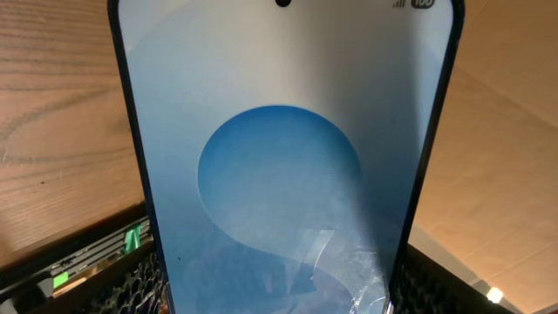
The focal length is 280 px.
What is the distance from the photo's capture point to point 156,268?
8.6cm

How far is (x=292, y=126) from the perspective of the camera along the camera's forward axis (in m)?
0.073

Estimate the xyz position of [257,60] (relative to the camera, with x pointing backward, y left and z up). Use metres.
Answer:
(-0.066, 0.006, 0.023)

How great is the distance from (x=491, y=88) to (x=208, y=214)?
0.778 m

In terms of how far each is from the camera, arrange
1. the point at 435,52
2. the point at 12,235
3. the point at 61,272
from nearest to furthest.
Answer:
the point at 435,52
the point at 12,235
the point at 61,272

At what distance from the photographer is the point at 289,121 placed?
72 mm

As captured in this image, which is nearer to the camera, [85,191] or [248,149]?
[248,149]

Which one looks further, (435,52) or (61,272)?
(61,272)

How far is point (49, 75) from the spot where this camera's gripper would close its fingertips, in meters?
0.209

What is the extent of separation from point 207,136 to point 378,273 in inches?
2.62

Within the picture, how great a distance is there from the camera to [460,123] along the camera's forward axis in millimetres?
703

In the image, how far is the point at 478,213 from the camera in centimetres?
74.5

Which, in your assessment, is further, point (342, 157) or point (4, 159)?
point (4, 159)

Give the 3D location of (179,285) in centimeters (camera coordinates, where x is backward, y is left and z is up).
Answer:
(-9.3, 3.4, -4.3)

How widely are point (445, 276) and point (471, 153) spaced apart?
780mm

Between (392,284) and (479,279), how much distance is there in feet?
3.027

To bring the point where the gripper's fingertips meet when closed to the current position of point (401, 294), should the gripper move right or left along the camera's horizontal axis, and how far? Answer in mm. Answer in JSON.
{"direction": "right", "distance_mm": 37}

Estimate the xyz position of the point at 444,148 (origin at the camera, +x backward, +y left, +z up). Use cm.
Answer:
(-74.3, -42.9, 2.3)

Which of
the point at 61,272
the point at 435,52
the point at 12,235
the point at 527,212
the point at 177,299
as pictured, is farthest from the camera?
the point at 527,212

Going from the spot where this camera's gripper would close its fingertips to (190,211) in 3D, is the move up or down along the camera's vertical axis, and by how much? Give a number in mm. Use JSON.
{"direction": "up", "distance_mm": 18}

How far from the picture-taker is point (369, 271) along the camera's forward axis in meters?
0.088

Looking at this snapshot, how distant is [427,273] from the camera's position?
7.2 centimetres

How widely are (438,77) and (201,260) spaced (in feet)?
0.275

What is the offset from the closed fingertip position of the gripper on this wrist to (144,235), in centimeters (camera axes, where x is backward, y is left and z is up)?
(-32.4, 20.3, -8.3)

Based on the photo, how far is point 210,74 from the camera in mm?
68

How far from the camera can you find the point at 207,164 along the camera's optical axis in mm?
77

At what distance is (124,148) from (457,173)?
2.538 feet
